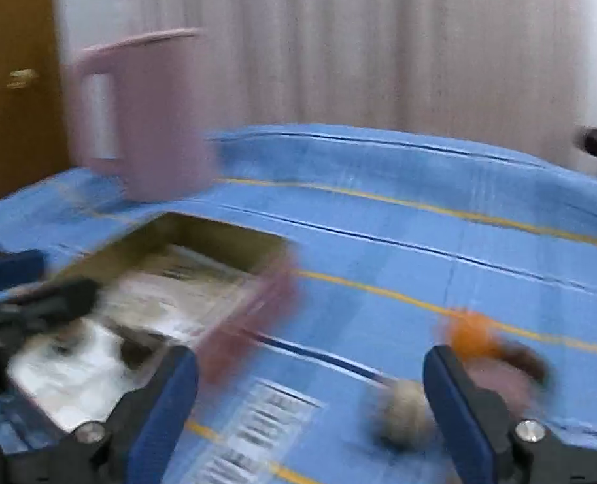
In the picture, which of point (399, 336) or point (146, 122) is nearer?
point (399, 336)

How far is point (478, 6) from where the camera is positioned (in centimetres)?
135.9

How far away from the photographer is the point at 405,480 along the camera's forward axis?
0.161 m

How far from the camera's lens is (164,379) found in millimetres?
98

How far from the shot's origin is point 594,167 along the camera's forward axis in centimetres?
195.8

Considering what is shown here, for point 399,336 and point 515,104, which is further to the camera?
point 515,104

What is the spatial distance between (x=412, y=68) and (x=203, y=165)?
1137mm

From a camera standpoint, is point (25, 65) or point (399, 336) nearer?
point (399, 336)

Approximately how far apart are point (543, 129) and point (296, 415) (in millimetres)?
2315

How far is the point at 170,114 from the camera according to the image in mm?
452

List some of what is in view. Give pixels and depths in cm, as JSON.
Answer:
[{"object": "tray", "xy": [216, 254], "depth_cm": 33.6}]

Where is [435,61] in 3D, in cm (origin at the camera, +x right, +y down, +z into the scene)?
(50.3, -67.3, 131.9)

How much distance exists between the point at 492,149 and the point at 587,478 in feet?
1.390

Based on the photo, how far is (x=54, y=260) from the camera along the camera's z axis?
1.175 ft

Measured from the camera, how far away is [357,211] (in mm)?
416

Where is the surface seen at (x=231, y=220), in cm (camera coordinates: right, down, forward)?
(-7.1, -2.3, 42.1)

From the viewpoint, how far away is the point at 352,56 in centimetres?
123.8

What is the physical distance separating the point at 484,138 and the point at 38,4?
72.30 inches
